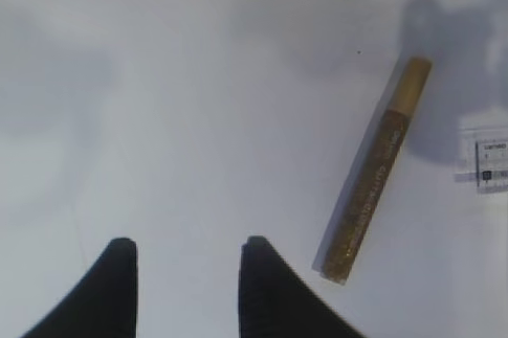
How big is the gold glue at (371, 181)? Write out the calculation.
Actual size ≈ 12.9 cm
Opposite edges: (331, 279), (421, 59)
Size in the image = √((421 − 331)² + (279 − 59)²) = 238 px
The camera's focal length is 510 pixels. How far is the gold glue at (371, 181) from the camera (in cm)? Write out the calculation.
Distance from the camera = focal length × actual size ÷ size in the image = 510 × 12.9 ÷ 238 = 27.6 cm
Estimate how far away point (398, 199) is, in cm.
29.2
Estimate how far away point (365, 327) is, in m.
0.294
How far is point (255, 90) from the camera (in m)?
0.282
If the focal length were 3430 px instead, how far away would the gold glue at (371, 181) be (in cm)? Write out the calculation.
Distance from the camera = focal length × actual size ÷ size in the image = 3430 × 12.9 ÷ 238 = 185.9 cm
